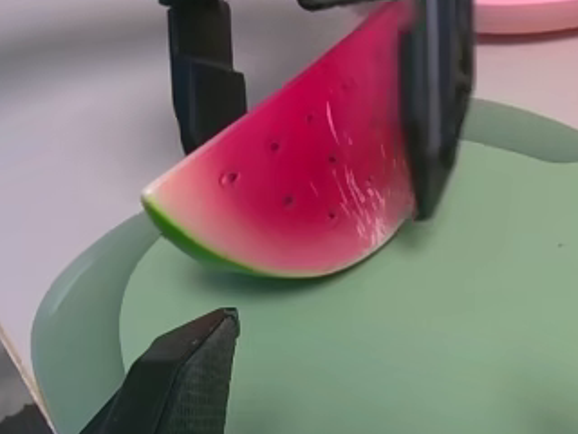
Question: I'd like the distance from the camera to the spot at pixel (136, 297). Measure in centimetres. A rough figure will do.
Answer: 26cm

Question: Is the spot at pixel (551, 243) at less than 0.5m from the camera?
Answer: yes

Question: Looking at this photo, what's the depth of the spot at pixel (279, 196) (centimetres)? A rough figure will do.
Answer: 23cm

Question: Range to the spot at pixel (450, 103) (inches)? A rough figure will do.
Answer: 9in

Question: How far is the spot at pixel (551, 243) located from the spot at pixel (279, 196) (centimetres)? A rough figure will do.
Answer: 10cm

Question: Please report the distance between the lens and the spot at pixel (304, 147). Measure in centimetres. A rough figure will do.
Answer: 23cm

